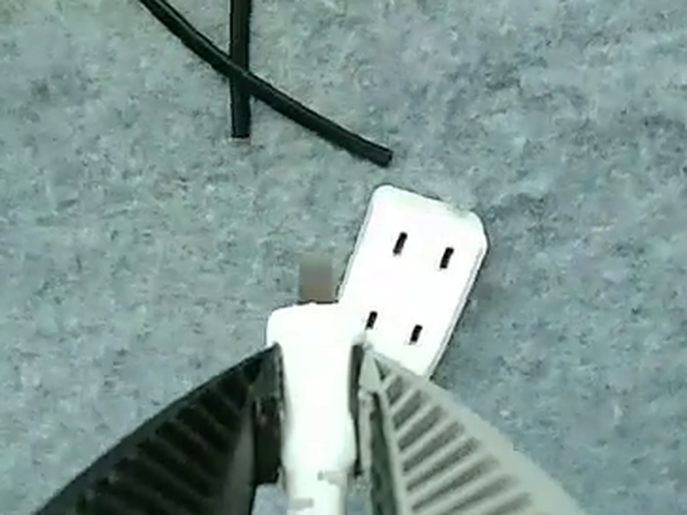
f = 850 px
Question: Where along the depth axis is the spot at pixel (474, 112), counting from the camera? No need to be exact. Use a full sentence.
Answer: From the lens, the spot at pixel (474, 112) is about 218 mm away.

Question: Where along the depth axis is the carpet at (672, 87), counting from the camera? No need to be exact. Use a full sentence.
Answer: The carpet at (672, 87) lies at roughly 216 mm from the camera.

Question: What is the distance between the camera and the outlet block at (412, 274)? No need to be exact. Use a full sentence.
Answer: The distance from the camera to the outlet block at (412, 274) comes out to 210 mm.

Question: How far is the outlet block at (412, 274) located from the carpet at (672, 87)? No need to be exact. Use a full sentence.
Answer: The vector from the outlet block at (412, 274) to the carpet at (672, 87) has a length of 81 mm.

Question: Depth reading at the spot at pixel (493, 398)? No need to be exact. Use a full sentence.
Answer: The camera is separated from the spot at pixel (493, 398) by 240 mm.

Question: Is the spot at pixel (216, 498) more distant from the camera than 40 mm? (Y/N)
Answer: Y

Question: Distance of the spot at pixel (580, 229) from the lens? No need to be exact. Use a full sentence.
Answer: The spot at pixel (580, 229) lies at roughly 226 mm from the camera.

